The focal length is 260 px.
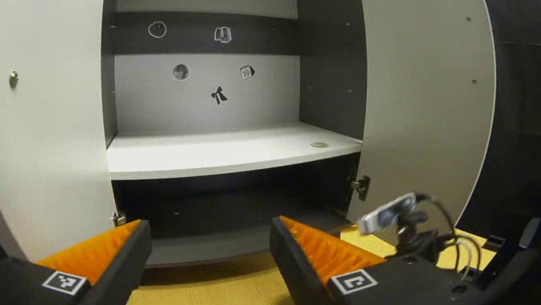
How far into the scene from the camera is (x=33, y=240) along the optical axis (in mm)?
92

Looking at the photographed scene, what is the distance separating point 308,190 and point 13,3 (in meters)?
0.706

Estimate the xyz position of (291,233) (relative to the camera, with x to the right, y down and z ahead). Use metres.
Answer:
(0.014, 0.052, 0.140)

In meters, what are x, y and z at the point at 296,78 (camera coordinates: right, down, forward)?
(0.077, -0.228, 0.688)

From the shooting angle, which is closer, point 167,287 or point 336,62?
point 167,287

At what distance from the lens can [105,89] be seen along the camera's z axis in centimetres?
37.5

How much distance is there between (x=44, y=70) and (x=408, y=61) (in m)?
0.478

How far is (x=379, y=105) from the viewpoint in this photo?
0.449 m

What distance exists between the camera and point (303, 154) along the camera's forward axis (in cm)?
44.7

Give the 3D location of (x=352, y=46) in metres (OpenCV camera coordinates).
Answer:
(0.187, -0.244, 0.488)

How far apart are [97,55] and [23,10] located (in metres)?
0.201

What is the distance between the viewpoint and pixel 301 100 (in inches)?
27.57

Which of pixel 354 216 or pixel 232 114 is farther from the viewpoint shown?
pixel 232 114

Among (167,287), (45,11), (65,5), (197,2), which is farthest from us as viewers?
(197,2)

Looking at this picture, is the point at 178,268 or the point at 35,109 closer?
the point at 35,109

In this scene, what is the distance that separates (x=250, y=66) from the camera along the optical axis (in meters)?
0.617

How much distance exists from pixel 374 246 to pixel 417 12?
601mm

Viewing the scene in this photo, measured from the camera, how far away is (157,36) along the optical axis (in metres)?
0.485

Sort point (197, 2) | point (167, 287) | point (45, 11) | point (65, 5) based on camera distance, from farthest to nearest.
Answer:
point (197, 2), point (167, 287), point (65, 5), point (45, 11)

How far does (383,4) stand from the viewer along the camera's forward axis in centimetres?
36.8

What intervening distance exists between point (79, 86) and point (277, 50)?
21.57 inches

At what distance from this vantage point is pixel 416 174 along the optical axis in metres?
0.388

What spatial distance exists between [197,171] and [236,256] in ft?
0.656
